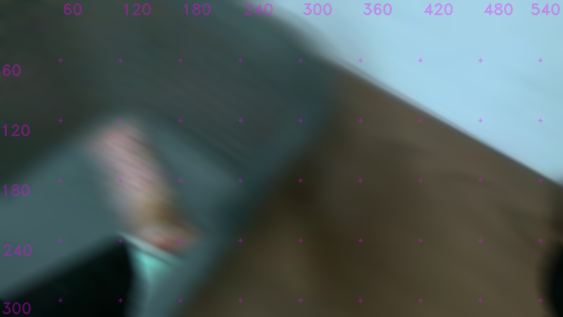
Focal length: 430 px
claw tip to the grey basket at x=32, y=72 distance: 43.1 cm
